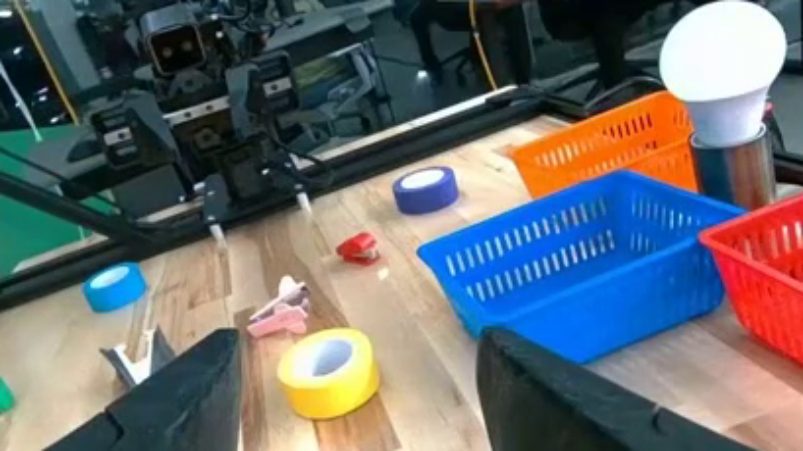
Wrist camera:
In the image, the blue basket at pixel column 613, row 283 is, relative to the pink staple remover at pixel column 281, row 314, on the right.
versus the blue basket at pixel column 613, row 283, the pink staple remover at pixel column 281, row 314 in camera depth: farther
